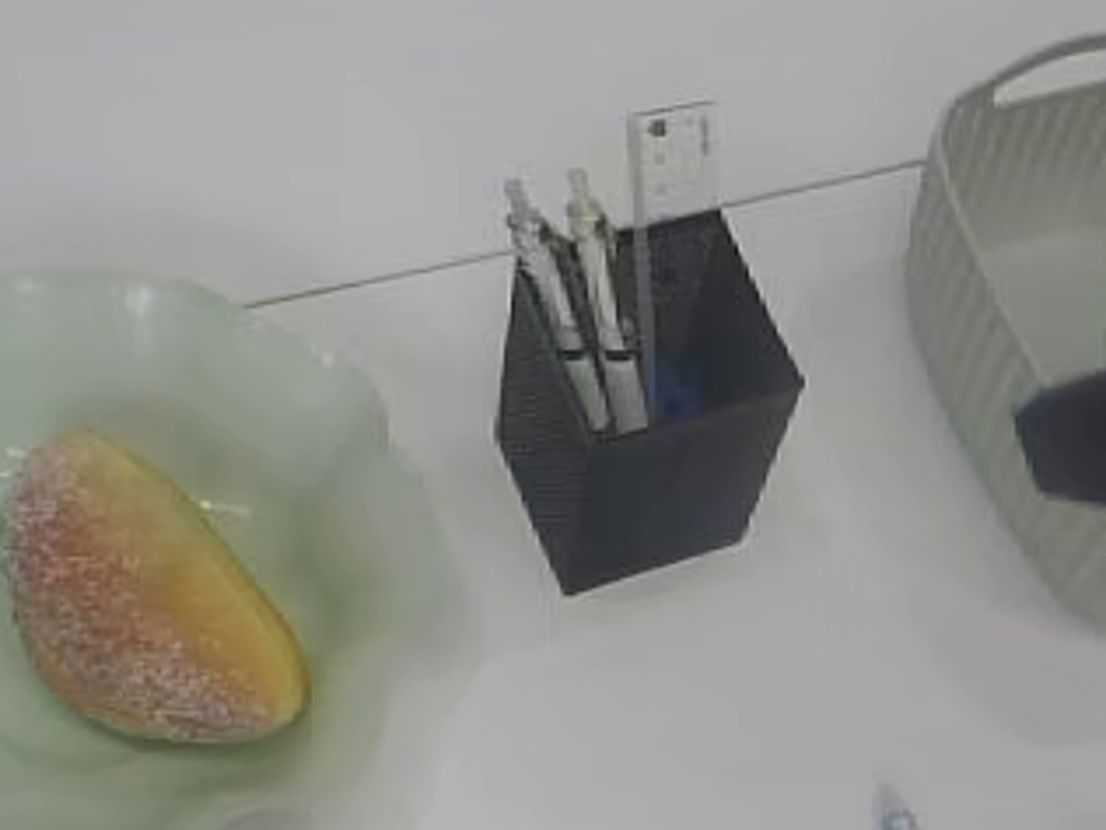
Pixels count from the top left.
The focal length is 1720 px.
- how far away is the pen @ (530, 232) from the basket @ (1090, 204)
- Somewhere around 29.6 cm.
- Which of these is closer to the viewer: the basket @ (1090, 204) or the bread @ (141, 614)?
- Looks like the bread.
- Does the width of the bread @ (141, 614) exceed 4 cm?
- Yes.
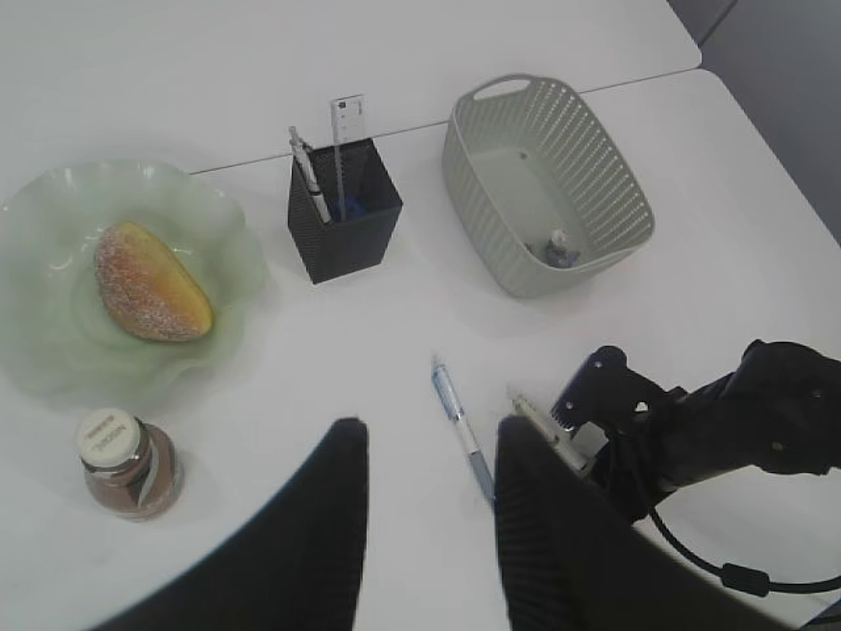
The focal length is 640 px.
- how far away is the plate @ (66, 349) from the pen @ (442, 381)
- Somewhere around 31.8 cm.
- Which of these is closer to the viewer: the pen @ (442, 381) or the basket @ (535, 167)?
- Looks like the pen.
